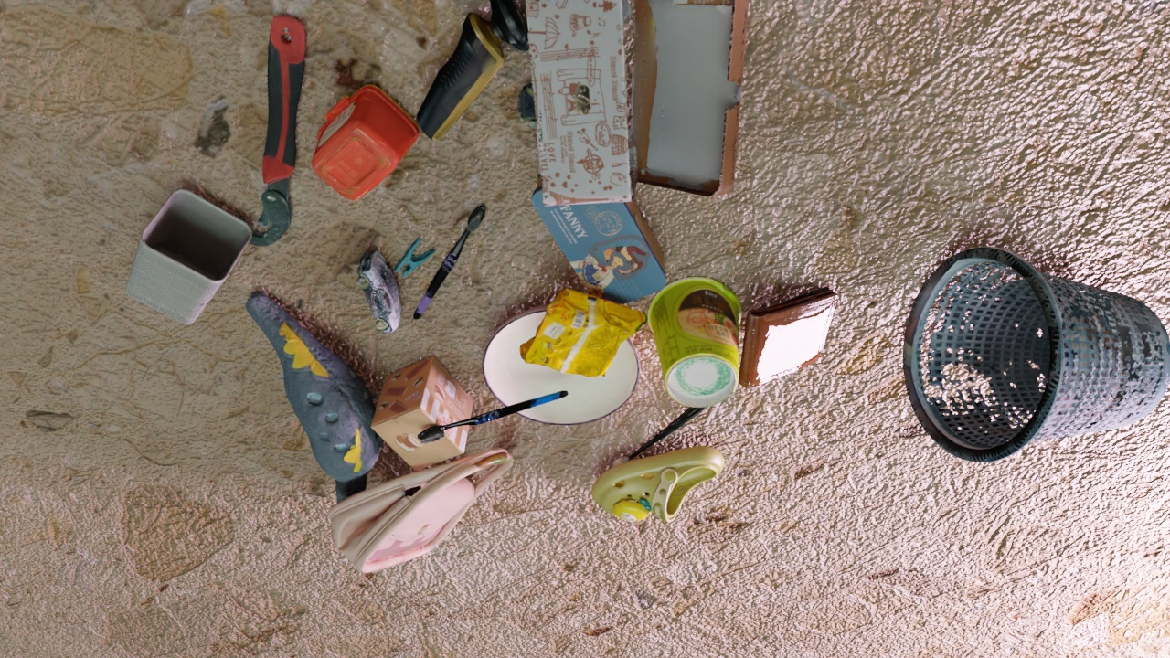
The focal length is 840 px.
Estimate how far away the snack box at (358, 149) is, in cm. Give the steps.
Endpoints: (395, 101), (325, 182)
Actual size ≈ 10.6 cm
Size in pixels = √((395 - 325)² + (182 - 101)²) = 107 px
Depth = focal length × actual size / size in pixels = 840 × 10.6 / 107 = 83.2 cm
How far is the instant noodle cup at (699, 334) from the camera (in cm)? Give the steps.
Endpoints: (693, 277), (693, 407)
Actual size ≈ 14.8 cm
Size in pixels = 407 - 277 = 130 px
Depth = focal length × actual size / size in pixels = 840 × 14.8 / 130 = 95.6 cm
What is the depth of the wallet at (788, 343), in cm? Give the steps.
Endpoints: (740, 384), (836, 293)
Actual size ≈ 15.1 cm
Size in pixels = √((836 - 740)² + (384 - 293)²) = 132 px
Depth = focal length × actual size / size in pixels = 840 × 15.1 / 132 = 96.1 cm
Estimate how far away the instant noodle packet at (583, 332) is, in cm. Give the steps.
Endpoints: (521, 356), (644, 316)
Actual size ≈ 14.3 cm
Size in pixels = √((644 - 521)² + (356 - 316)²) = 129 px
Depth = focal length × actual size / size in pixels = 840 × 14.3 / 129 = 93.1 cm
